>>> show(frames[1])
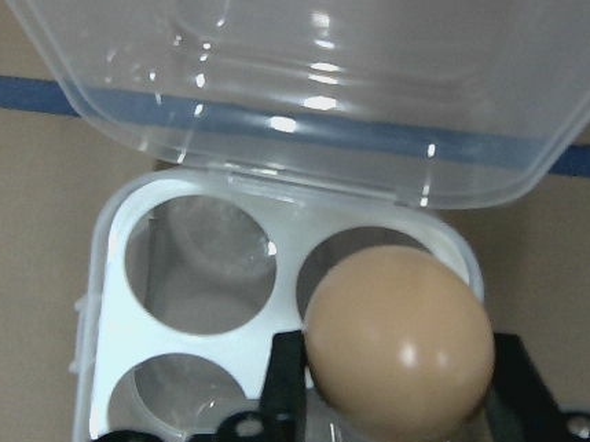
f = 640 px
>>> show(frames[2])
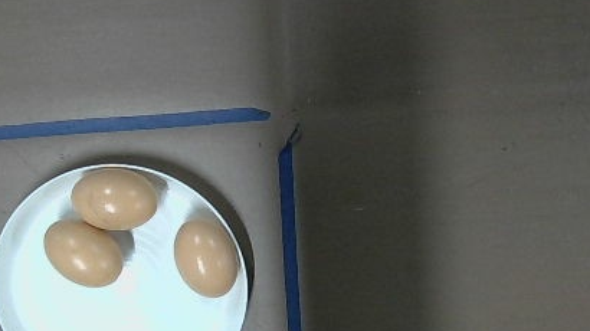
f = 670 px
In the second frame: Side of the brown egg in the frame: left.
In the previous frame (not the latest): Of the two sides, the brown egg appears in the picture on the right.
